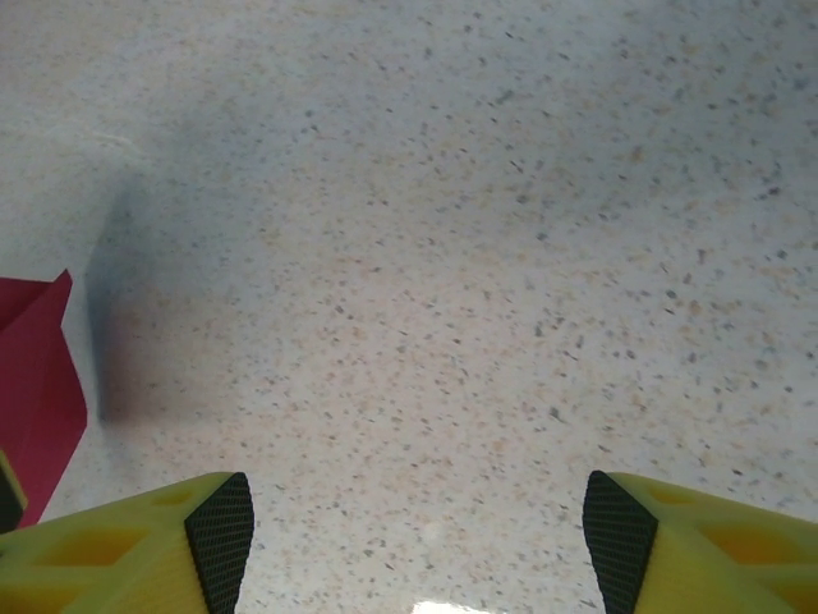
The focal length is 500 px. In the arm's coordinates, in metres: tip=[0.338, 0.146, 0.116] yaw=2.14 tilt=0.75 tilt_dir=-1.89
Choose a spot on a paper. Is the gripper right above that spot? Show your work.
Paper: pixel (31, 384)
Where the gripper would land: (565, 428)
Gap right in the picture ≈ -0.284 m
Gap up in the picture ≈ 0.013 m
Picture right, in the arm's axes = (cos(yaw), sin(yaw)) = (cos(2.14), sin(2.14)) = (-0.539, 0.842)
Picture up, in the arm's axes = (-sin(yaw), cos(yaw)) = (-0.842, -0.539)
Move = gap right × picture right + gap up × picture up = -0.284 × (-0.539, 0.842) + 0.013 × (-0.842, -0.539) = (0.142, -0.246) m
Target = tip + move = (0.338, 0.146) + (0.142, -0.246) = (0.480, -0.100) m
Distance to move = √(0.142² + (-0.246)²) = 0.284 m
Lined up (within 0.02 m)? 0.284 ≥ 0.02, so no
